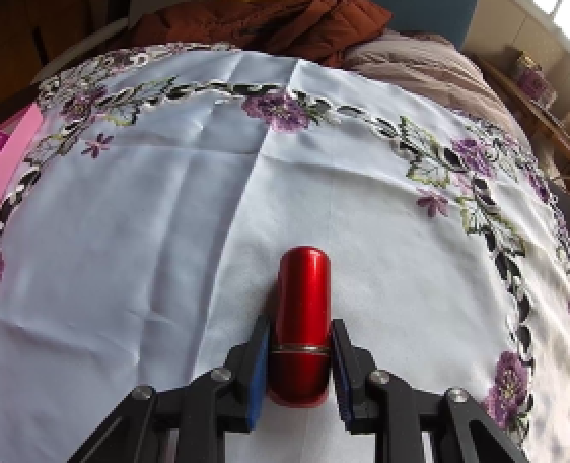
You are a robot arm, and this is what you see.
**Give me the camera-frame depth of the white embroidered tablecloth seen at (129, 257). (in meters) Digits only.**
0.126

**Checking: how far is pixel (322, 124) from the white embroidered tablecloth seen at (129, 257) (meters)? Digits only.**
0.172

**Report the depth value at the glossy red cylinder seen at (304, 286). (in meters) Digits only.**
0.108

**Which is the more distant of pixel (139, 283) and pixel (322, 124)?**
pixel (322, 124)

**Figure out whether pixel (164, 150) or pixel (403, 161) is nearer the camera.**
pixel (164, 150)

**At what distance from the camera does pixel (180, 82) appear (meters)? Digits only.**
0.221

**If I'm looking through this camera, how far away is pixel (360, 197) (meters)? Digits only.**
0.167

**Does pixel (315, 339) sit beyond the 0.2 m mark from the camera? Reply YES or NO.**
NO.

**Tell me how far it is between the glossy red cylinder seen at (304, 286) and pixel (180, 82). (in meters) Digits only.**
0.238

